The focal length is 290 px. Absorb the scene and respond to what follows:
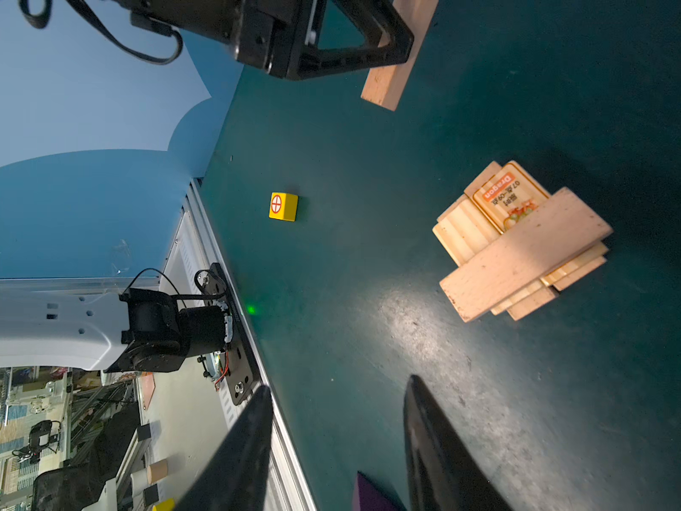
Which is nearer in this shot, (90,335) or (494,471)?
(494,471)

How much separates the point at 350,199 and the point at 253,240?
18.7cm

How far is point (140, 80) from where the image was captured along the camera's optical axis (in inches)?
16.35

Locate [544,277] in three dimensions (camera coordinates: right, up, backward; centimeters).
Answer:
(10.2, -0.9, -15.1)

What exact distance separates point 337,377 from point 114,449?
1.406 meters

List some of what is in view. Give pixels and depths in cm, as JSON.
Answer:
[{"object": "tower", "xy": [520, 239], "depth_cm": 14.5}, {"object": "yellow cube", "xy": [283, 207], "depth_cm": 32.4}]

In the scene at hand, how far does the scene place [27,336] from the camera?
0.234 m

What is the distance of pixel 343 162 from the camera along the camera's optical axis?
0.286m

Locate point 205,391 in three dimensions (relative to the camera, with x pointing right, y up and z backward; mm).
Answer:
(-227, -211, -483)

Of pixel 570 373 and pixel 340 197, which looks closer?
pixel 570 373

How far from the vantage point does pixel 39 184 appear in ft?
1.464

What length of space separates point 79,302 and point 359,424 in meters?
0.298

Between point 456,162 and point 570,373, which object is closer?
point 570,373

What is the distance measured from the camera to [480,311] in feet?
0.514

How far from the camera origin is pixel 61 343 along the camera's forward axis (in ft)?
0.832

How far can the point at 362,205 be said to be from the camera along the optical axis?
0.878ft

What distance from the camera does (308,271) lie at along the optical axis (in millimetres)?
319

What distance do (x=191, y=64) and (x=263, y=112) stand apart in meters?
0.167
